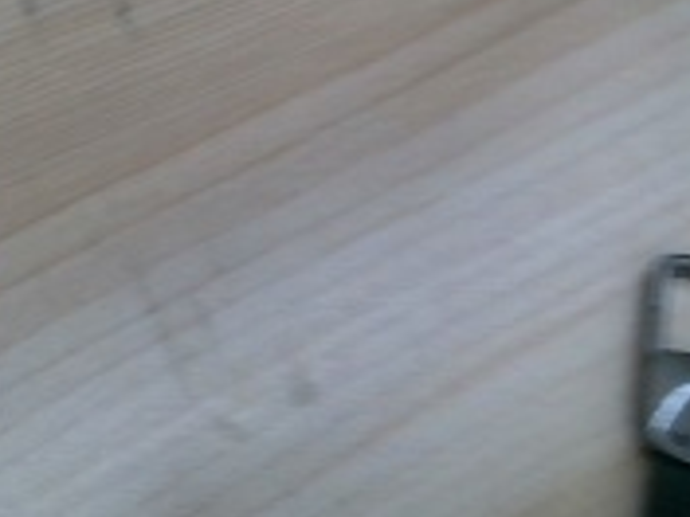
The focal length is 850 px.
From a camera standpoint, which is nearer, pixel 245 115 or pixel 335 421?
pixel 335 421

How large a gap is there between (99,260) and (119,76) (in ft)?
0.149

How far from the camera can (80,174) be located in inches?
7.29

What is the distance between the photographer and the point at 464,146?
191mm

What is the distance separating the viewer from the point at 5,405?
0.169m

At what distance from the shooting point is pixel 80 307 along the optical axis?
0.577ft

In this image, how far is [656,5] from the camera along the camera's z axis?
0.206 metres

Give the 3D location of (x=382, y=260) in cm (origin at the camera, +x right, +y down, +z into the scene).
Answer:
(0.7, 0.0, 18.2)

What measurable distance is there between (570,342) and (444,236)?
0.033m

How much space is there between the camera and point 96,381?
0.561ft

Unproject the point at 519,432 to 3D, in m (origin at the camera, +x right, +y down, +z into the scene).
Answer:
(0.033, 0.033, 0.172)

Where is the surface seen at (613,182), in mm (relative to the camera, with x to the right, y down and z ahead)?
(58, -17, 190)

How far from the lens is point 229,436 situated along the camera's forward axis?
0.554ft

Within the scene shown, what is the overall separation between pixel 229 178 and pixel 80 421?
6.0 centimetres

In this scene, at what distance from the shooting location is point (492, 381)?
175 millimetres

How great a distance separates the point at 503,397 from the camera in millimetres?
174

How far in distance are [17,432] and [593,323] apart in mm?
118

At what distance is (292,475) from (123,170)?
0.247ft

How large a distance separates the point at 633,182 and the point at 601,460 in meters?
0.060

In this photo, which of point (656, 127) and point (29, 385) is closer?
point (29, 385)
